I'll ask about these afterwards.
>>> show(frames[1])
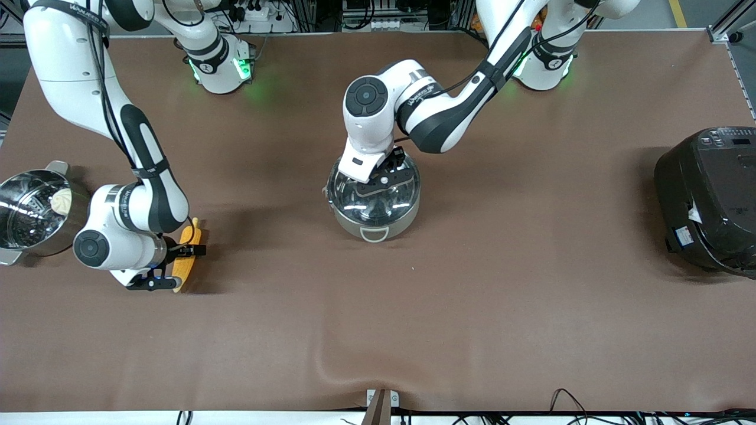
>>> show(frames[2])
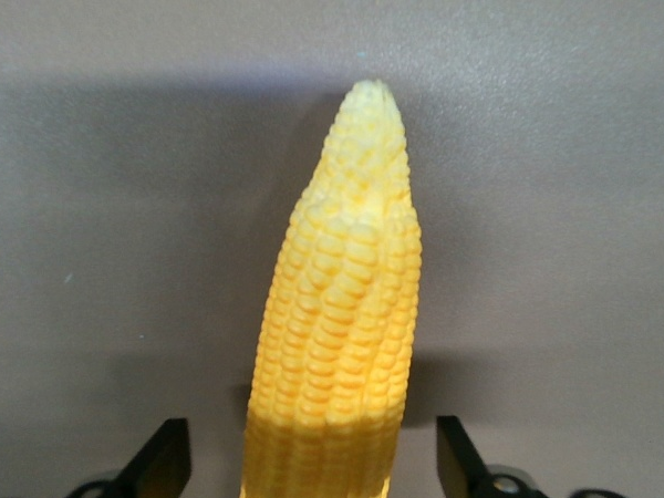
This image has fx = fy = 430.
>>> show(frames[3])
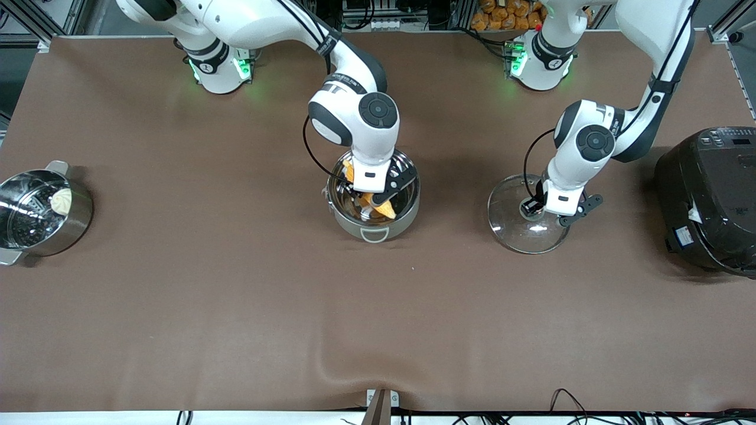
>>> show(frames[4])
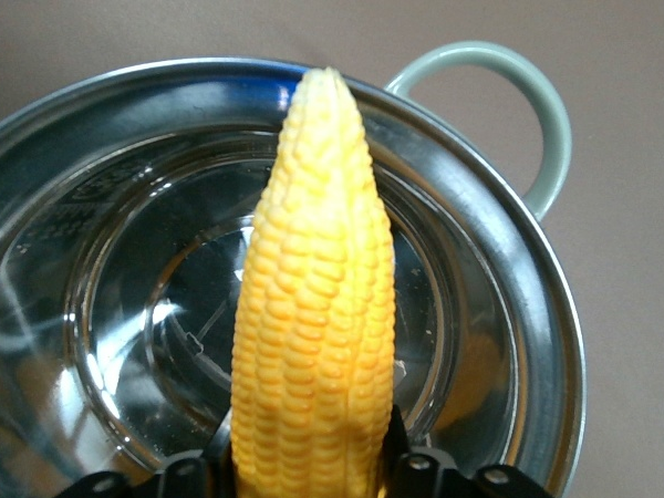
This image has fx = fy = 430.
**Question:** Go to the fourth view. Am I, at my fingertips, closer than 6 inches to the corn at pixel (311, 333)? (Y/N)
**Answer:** Y

